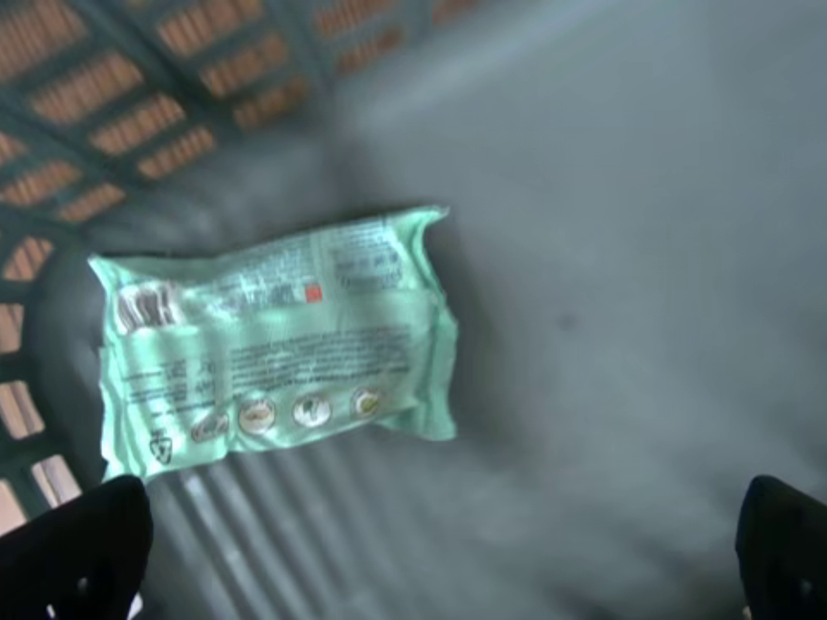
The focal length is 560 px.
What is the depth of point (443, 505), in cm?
21.0
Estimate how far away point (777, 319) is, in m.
0.210
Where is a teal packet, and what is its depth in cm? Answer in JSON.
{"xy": [281, 341], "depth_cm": 18.5}
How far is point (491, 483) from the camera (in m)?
0.210
